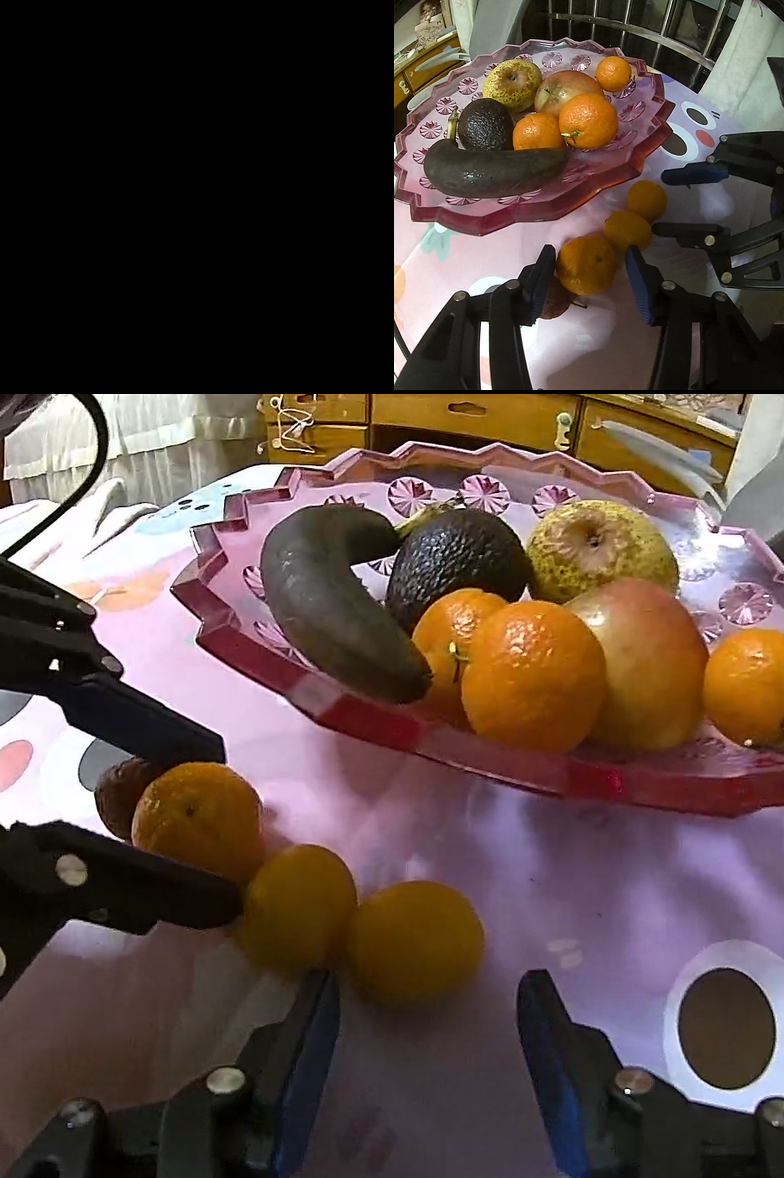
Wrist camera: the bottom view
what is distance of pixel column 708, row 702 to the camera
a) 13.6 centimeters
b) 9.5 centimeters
a
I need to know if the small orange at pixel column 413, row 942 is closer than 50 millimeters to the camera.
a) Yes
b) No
b
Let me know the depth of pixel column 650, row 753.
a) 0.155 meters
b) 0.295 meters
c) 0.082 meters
a
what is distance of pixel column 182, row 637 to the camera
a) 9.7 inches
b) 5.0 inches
a
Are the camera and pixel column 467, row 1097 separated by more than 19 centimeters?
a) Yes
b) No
b
